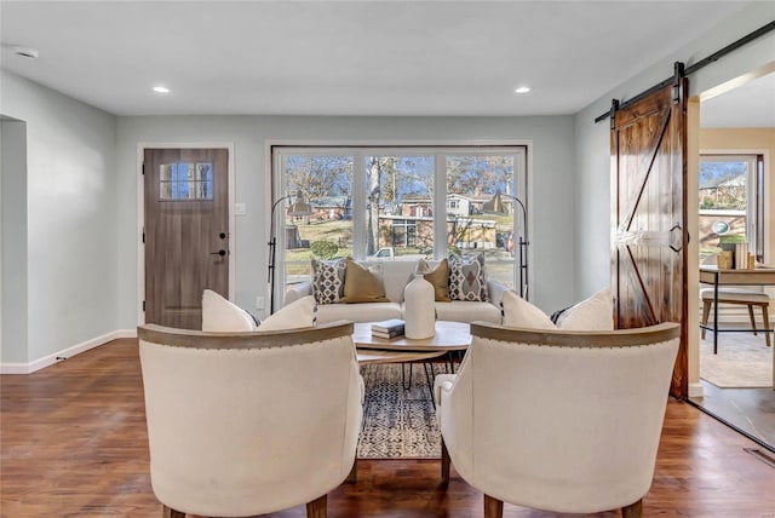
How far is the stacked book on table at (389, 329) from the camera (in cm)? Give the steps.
Edge pixels: (371, 333), (404, 326)
True span ~ 19.2 cm
Span in pixels = sqrt((404 - 371)**2 + (333 - 326)**2) = 34 px
Focal length ~ 450 px
Depth = focal length * true span / span in pixels = 450 * 19.2 / 34 = 254.1 cm
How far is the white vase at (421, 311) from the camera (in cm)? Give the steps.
Edge pixels: (419, 275), (419, 340)
True span ~ 36.8 cm
Span in pixels = 340 - 275 = 65 px
Depth = focal length * true span / span in pixels = 450 * 36.8 / 65 = 254.8 cm
